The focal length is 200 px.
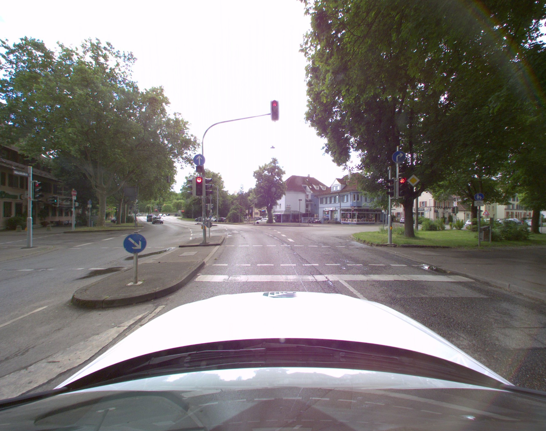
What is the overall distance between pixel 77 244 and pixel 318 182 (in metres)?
60.8

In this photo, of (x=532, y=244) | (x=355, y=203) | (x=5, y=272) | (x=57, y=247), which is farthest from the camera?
(x=355, y=203)

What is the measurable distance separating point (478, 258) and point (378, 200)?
707cm

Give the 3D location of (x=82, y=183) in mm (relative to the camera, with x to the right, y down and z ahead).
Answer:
(-25727, -4055, 27034)

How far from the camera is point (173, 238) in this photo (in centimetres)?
1452

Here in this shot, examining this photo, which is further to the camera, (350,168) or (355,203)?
(355,203)

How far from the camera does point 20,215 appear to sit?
903 inches

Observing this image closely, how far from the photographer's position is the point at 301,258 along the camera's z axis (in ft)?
23.6

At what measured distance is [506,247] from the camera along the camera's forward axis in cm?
1090

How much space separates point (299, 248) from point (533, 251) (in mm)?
10954

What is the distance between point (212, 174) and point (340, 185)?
147 ft

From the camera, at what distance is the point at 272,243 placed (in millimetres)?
11085

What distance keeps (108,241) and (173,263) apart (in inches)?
417

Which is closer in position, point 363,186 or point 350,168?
point 363,186

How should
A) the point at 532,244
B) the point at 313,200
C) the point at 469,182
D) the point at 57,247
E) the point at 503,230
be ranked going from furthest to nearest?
the point at 313,200, the point at 469,182, the point at 503,230, the point at 532,244, the point at 57,247

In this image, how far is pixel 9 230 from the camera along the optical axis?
20.6 m

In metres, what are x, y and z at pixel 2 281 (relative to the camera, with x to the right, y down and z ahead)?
(-6.77, 1.63, 5.04)

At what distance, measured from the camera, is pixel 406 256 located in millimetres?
7750

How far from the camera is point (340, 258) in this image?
7256 millimetres

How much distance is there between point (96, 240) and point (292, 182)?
167 ft

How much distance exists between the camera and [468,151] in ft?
29.7

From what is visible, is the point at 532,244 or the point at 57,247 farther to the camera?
the point at 532,244

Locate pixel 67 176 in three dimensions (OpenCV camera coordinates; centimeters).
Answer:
(-2686, -478, 2626)
